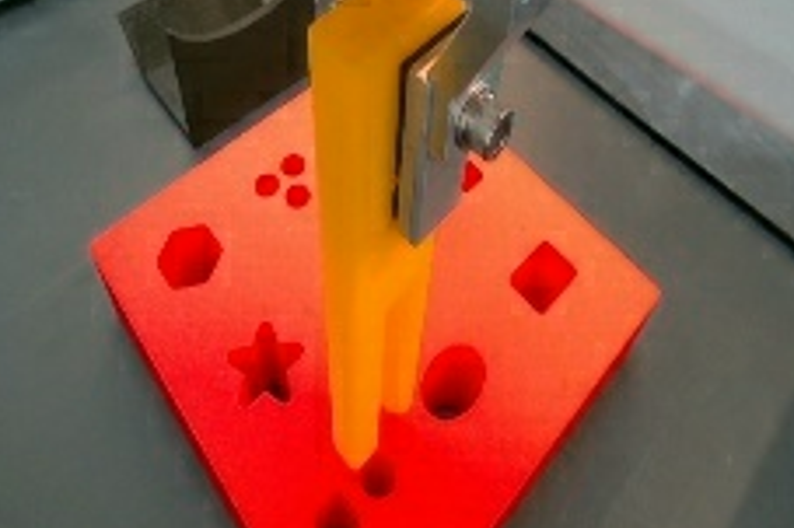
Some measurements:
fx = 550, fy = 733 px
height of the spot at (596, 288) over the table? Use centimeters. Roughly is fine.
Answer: 5cm.
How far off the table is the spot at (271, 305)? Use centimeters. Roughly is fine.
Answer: 5cm.
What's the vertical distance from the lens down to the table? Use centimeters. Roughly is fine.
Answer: 29cm.
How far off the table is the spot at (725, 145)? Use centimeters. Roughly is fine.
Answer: 2cm.
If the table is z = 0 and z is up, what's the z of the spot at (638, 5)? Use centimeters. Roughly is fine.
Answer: 25cm.
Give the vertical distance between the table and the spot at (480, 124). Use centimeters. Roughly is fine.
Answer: 21cm.
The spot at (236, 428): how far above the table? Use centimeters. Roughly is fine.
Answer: 5cm.
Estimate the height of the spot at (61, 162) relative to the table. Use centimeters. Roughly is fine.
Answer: 0cm.
